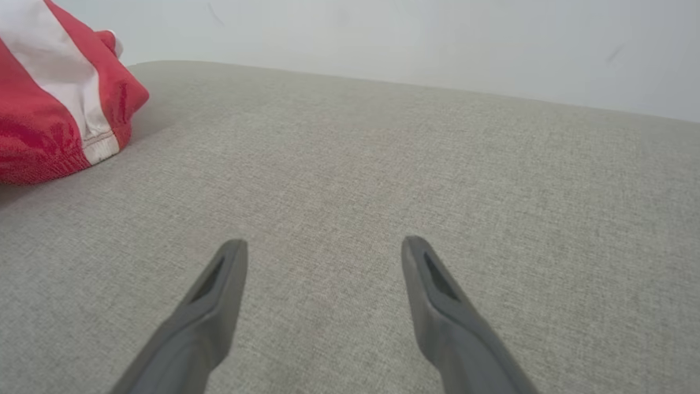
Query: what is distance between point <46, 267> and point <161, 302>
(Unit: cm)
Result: approximately 8.8 centimeters
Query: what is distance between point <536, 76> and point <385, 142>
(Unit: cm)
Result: approximately 30.2 centimeters
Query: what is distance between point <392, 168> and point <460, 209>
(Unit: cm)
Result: approximately 5.3 centimeters
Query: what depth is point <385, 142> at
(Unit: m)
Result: approximately 0.264 meters
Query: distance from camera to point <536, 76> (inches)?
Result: approximately 18.6 inches
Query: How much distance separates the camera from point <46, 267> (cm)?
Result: approximately 20.5 centimeters
